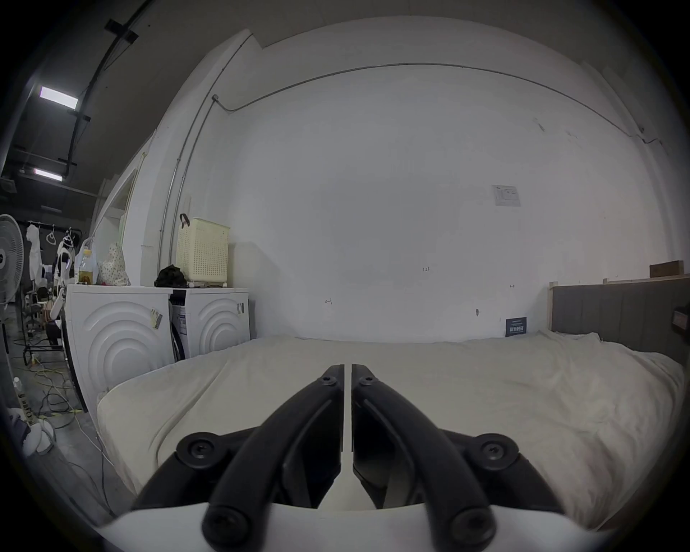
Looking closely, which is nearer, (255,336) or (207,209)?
(255,336)

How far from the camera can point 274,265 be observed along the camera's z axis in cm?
150.1

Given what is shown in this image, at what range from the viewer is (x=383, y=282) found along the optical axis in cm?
128.7

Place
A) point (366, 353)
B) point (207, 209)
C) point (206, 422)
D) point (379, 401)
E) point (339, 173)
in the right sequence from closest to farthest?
1. point (379, 401)
2. point (206, 422)
3. point (366, 353)
4. point (339, 173)
5. point (207, 209)

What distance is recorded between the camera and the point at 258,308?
152.0cm

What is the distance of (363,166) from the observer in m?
1.362

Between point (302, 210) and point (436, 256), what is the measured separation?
100.4cm

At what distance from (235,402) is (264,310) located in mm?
1089

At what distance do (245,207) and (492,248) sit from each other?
196.9 centimetres

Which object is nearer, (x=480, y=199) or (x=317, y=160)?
(x=480, y=199)

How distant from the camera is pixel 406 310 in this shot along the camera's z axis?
4.055ft

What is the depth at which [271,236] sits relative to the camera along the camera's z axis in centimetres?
152.1

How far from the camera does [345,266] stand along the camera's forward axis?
135.5 centimetres

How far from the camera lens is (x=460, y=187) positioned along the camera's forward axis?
1188 mm

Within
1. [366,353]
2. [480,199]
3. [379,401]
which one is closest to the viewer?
[379,401]

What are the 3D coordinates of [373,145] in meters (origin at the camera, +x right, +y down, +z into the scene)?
(0.218, -1.009, 1.352)

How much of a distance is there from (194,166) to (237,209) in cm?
83.7

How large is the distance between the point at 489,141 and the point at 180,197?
9.240 feet

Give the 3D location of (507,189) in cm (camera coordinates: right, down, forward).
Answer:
(118.0, -63.7, 109.2)

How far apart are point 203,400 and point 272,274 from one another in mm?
1145

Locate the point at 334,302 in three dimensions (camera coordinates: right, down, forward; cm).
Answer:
(-7.1, 17.1, 136.0)

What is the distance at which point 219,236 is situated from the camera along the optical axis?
1381 mm

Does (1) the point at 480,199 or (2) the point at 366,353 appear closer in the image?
(2) the point at 366,353
